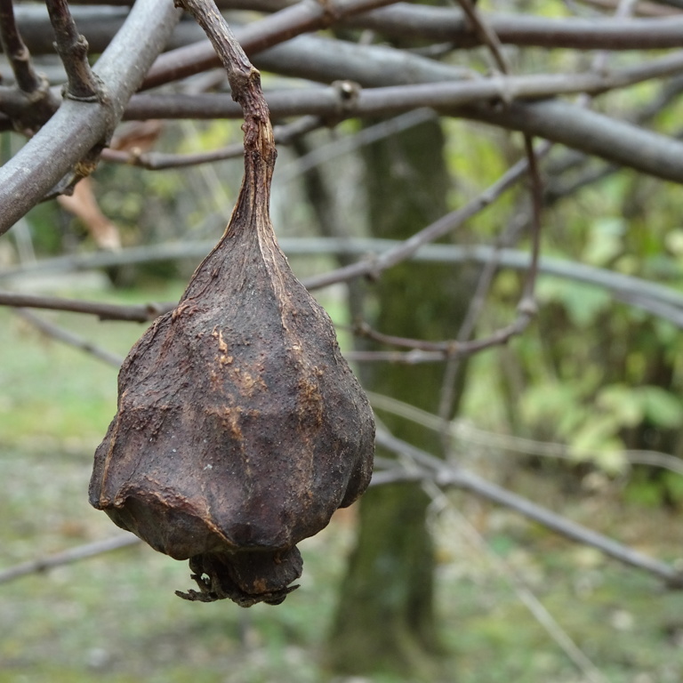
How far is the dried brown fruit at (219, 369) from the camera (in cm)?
24.8
